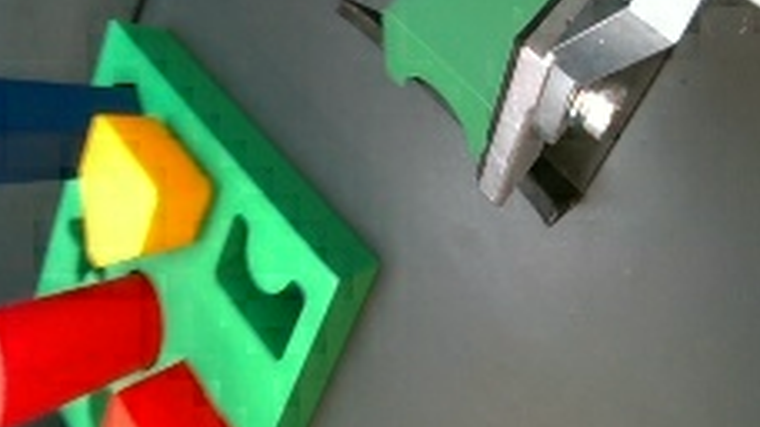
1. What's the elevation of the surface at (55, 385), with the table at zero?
12.3 cm
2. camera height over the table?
28.6 cm
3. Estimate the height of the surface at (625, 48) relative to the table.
17.6 cm
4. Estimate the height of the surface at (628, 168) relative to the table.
0.0 cm
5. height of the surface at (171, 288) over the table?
5.0 cm
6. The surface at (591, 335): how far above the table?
0.0 cm
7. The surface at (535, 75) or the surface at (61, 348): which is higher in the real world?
the surface at (535, 75)
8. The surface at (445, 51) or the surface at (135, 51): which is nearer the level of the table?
the surface at (135, 51)
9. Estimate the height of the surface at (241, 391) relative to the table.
5.0 cm
